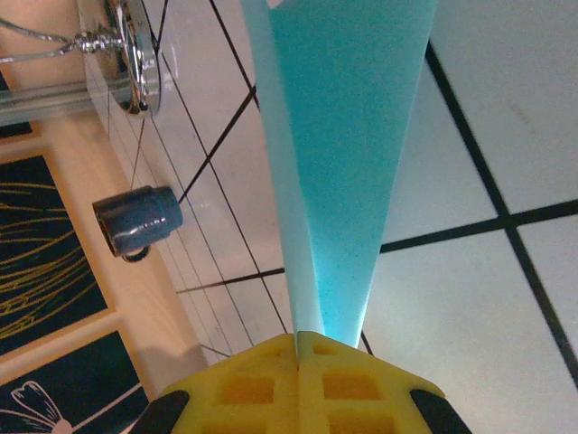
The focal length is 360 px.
camera depth of the paper at (348, 181):
0.145 meters
camera depth of the point at (92, 298):
0.638 meters
camera depth of the point at (439, 269):
0.133 meters
camera depth of the point at (214, 350):
0.547 meters
camera depth of the point at (180, 333):
0.686 meters
